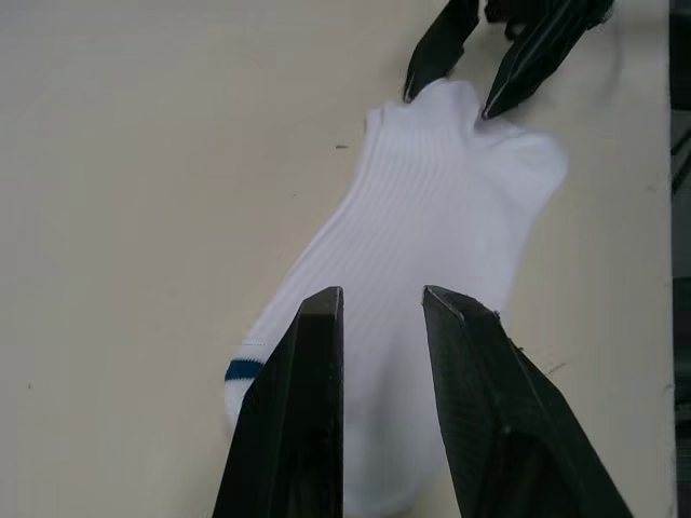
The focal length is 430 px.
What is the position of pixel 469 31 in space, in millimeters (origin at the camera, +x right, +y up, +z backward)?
(77, 139, -261)

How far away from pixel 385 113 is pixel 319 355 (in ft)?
0.67

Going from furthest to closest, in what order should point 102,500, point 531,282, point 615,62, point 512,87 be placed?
1. point 615,62
2. point 512,87
3. point 531,282
4. point 102,500

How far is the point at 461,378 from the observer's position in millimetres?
74

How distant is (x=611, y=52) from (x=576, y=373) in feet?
0.82

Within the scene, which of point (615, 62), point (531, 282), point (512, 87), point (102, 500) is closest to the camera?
point (102, 500)

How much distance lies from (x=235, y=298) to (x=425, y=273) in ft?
0.25

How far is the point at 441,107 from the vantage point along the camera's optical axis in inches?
9.61

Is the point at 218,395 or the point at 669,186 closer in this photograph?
the point at 218,395

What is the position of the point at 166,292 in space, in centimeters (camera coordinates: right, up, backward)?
(-7.1, -1.3, -17.2)

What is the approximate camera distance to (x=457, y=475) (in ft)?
0.25

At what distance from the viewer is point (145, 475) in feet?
0.42

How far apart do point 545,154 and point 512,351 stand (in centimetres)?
18.2

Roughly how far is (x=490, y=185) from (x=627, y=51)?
0.596 feet

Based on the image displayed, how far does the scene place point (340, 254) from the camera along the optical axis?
18.2cm

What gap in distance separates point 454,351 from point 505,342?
0.01m

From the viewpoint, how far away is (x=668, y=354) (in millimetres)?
149

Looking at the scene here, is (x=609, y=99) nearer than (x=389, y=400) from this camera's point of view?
No

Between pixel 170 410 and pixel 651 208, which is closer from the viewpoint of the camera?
pixel 170 410

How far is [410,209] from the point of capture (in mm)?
197

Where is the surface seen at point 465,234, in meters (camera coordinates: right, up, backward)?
(0.053, 0.011, -0.187)

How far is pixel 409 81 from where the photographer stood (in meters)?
0.26

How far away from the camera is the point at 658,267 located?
6.85 inches
